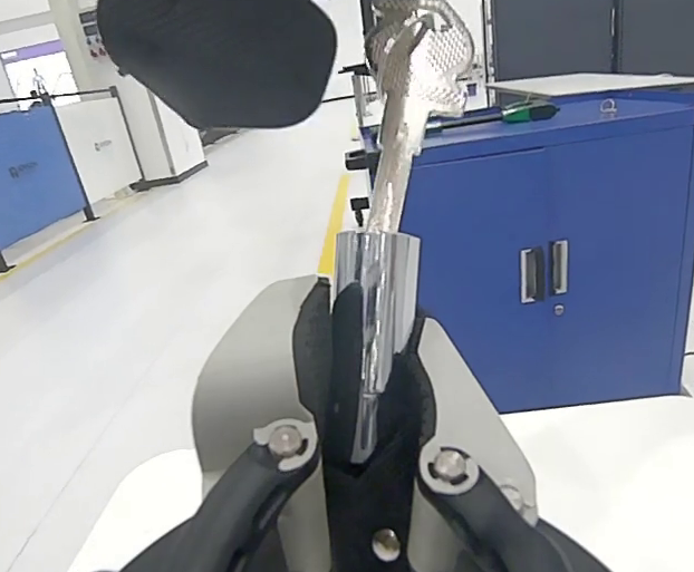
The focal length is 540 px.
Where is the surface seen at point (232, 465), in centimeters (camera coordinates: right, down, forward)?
(-1.8, 2.8, 8.3)

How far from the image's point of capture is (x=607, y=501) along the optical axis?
401 mm

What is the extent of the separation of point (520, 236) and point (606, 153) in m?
0.211

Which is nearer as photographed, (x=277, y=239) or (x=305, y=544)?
(x=305, y=544)

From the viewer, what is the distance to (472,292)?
1067 mm

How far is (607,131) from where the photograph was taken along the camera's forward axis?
0.951 meters

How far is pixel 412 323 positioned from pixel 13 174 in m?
4.946

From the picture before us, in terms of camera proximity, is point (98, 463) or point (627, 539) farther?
point (98, 463)

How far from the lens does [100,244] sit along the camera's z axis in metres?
4.346

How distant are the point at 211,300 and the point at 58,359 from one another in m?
0.741

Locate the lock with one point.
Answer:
(377, 291)

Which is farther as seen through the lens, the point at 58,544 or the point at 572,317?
the point at 58,544

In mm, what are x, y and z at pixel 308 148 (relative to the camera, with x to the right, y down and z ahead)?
(-437, -1565, 6288)

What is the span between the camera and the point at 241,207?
4.618 meters

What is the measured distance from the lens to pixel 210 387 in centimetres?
9.7

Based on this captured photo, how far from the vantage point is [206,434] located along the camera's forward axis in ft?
0.303

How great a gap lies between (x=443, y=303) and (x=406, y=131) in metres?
0.974

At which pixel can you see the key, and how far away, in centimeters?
(397,163), 12.3 centimeters

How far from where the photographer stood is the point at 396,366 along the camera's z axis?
0.360 ft
